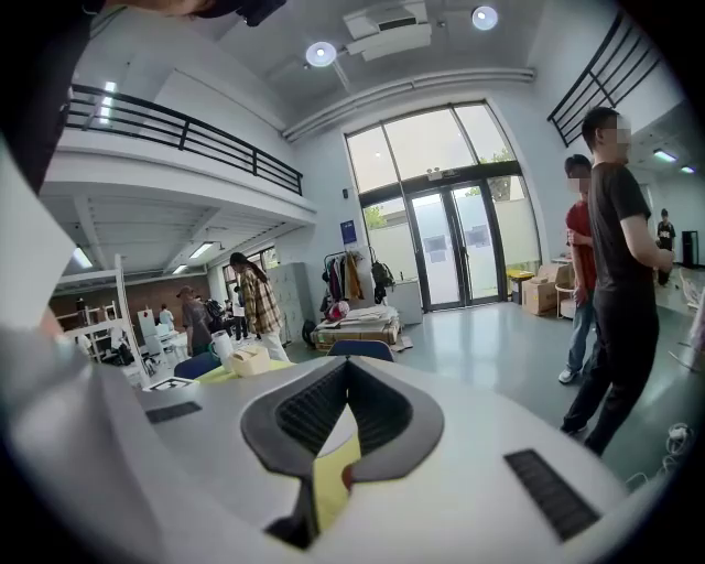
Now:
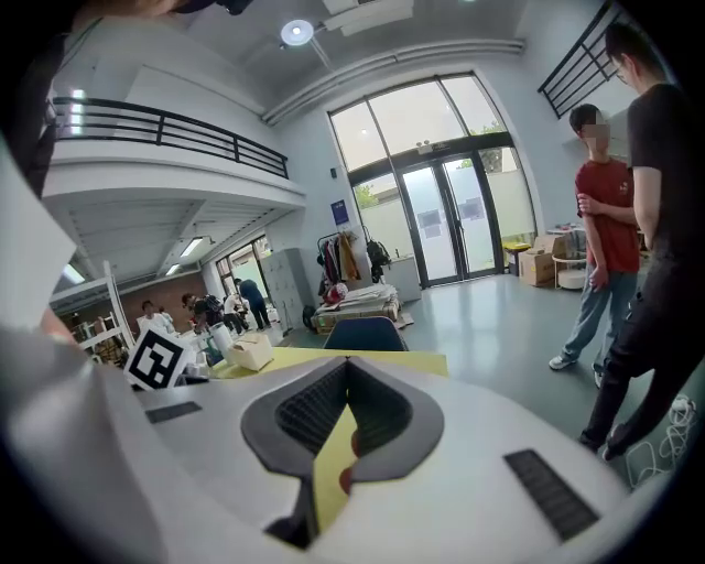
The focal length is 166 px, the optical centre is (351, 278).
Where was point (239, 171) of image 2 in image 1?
[255, 183]
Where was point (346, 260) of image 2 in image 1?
[350, 279]
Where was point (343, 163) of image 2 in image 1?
[355, 184]
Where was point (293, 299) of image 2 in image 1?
[295, 312]
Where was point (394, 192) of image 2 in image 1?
[403, 214]
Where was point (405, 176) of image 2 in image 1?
[414, 201]
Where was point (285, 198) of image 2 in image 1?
[297, 214]
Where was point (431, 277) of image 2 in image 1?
[433, 301]
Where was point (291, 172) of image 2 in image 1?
[305, 189]
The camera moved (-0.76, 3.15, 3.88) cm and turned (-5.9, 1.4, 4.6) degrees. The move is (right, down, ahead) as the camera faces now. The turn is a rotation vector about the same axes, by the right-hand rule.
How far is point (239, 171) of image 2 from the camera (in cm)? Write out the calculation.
Same point in image 1: (255, 183)
Lens distortion: too large to triangulate
Estimated depth ≈ 185.7 cm
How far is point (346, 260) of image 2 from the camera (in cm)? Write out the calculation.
Same point in image 1: (350, 279)
Lens distortion: small
Corrected for the turn = (350, 279) rotated by (5.9, -1.4, -4.6) degrees = (345, 262)
Shift in y = 262 - 260 = 2 px, too small to triangulate
Estimated depth ≈ 276.4 cm
